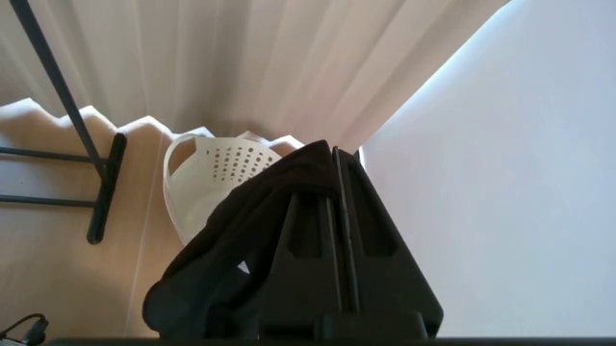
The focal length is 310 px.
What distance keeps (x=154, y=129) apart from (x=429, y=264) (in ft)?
3.496

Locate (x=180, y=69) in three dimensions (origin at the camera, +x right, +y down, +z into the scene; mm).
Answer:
(-392, -327, 973)

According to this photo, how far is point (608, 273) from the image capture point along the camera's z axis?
0.498 meters

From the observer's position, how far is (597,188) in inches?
20.80

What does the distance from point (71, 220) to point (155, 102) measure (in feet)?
1.520

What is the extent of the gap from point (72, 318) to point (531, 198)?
3.942 ft

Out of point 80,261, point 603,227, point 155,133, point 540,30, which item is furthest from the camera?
point 155,133

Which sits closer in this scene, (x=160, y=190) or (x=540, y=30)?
(x=540, y=30)

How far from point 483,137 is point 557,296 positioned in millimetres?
371

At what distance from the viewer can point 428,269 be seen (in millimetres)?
896

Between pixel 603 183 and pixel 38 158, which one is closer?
pixel 603 183

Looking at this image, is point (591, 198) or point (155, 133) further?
point (155, 133)

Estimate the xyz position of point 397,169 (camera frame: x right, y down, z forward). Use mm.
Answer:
(319, -13, 1077)

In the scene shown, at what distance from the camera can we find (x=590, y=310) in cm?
51.4

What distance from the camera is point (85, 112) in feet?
3.583

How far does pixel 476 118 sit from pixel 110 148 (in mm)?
1164

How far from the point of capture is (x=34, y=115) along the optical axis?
104.2 centimetres

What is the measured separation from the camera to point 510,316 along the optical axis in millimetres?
644

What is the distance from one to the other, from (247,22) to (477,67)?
607 mm

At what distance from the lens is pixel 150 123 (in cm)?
118.2

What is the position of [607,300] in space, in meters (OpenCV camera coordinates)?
(0.490, 0.206, 0.495)

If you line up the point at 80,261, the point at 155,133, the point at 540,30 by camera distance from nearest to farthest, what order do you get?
1. the point at 540,30
2. the point at 80,261
3. the point at 155,133

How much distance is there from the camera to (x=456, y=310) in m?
0.778
